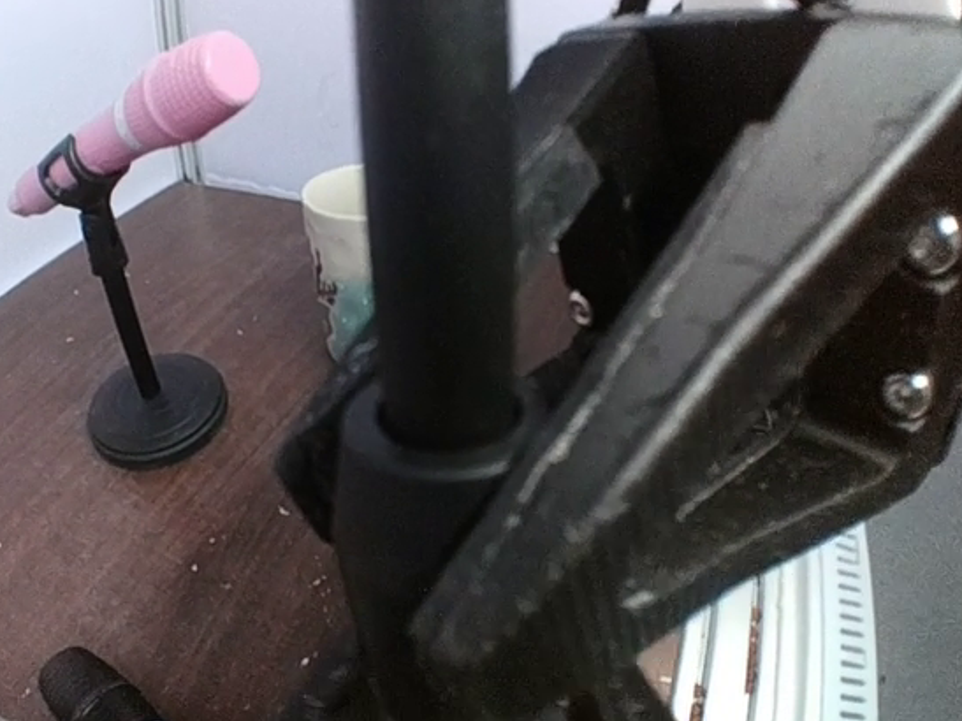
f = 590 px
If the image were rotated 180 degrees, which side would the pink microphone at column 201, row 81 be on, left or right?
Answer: right
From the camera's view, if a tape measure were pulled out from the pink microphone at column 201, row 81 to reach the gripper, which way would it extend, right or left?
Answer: right
